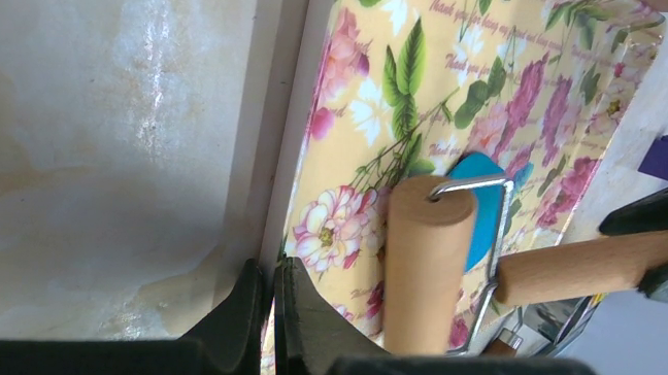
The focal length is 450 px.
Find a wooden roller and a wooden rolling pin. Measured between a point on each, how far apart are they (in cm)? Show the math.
Wooden roller: pixel (428, 225), depth ≈ 15.8 cm
Wooden rolling pin: pixel (601, 266), depth ≈ 18.6 cm
Offset across the image ≈ 8.5 cm
Depth offset = 18.6 - 15.8 = 2.8 cm
Total distance = sqrt(offset across the image^2 + depth offset^2) = sqrt(8.5^2 + 2.8^2) = 8.9 cm
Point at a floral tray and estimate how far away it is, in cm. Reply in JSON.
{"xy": [489, 58], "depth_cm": 18.2}
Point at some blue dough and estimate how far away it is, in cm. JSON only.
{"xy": [476, 166], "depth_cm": 21.1}
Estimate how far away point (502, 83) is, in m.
0.199
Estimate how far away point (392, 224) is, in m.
0.172
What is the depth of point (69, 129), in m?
0.095
